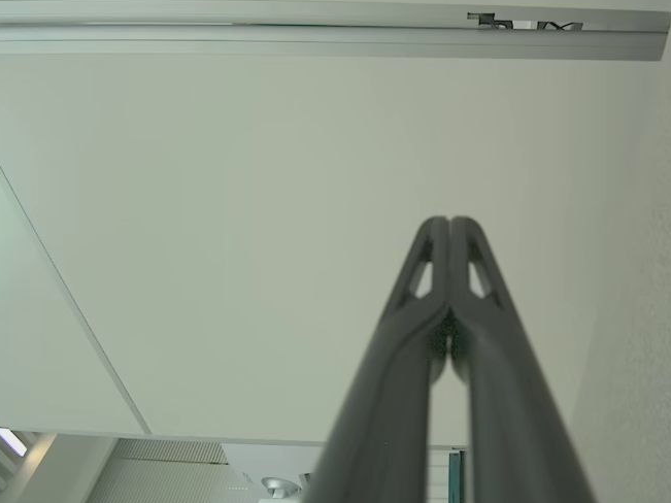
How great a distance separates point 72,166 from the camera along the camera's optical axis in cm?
90.2

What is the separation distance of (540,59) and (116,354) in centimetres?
101.7

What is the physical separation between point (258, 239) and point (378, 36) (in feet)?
1.352

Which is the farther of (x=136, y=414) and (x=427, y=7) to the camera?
(x=136, y=414)

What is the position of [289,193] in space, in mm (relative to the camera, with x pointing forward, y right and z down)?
(840, -72, -95)

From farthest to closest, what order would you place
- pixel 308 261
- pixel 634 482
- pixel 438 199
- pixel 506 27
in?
pixel 308 261, pixel 438 199, pixel 506 27, pixel 634 482

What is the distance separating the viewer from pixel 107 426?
4.399ft

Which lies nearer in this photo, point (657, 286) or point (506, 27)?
point (657, 286)

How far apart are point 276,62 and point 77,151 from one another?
374 millimetres

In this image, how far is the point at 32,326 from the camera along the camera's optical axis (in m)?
1.178

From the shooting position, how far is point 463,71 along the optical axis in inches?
25.55

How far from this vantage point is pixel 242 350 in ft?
3.615

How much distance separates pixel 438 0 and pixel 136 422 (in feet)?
3.830

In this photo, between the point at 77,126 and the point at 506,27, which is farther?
the point at 77,126

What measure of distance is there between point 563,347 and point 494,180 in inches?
16.30

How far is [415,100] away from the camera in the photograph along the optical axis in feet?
2.270

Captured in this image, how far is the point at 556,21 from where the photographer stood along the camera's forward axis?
576mm

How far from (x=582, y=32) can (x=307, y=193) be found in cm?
47.6

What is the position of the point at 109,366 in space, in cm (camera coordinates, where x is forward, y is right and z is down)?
(122.0, -46.7, 23.8)

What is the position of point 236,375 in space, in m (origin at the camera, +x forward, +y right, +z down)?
(1.152, -0.198, 0.255)

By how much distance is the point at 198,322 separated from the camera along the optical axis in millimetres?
1069

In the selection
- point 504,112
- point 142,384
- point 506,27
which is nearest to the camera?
point 506,27

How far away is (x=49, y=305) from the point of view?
1.124 meters
